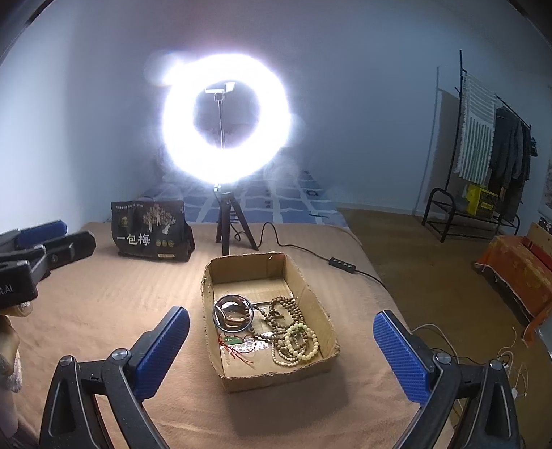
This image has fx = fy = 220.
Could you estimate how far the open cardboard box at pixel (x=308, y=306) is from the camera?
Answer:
0.367 meters
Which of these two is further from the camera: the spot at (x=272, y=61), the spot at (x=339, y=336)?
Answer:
the spot at (x=272, y=61)
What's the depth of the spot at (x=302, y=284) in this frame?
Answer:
0.395 meters
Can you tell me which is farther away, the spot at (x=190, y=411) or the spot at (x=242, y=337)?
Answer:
the spot at (x=242, y=337)
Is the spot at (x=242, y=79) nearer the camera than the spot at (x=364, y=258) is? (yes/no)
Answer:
yes
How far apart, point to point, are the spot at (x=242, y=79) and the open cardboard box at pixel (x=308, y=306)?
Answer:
0.449 meters
